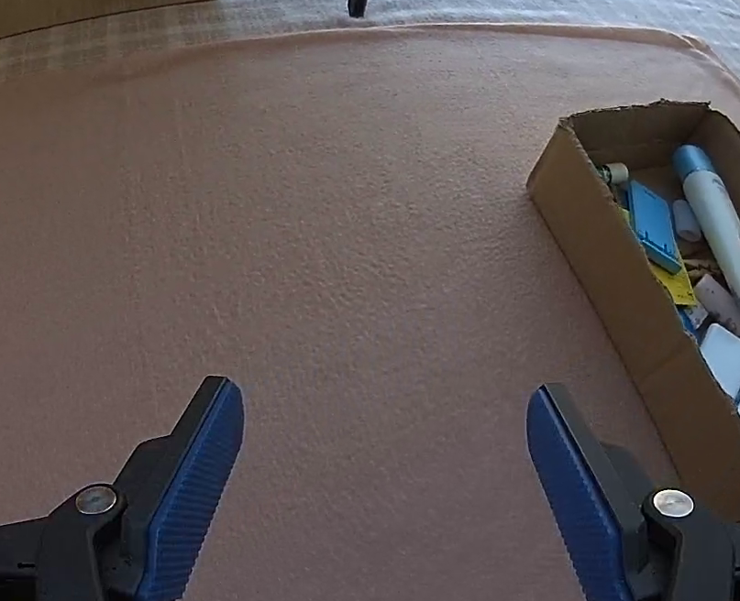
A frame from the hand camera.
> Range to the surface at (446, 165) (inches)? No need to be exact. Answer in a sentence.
The surface at (446, 165) lies at roughly 14 in from the camera.
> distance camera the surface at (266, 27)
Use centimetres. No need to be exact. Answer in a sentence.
Looking through the camera, the surface at (266, 27) is about 40 cm away.
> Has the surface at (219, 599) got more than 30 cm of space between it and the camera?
No
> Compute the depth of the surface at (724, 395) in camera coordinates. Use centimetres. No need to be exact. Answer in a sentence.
The depth of the surface at (724, 395) is 23 cm.
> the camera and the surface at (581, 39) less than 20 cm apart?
No
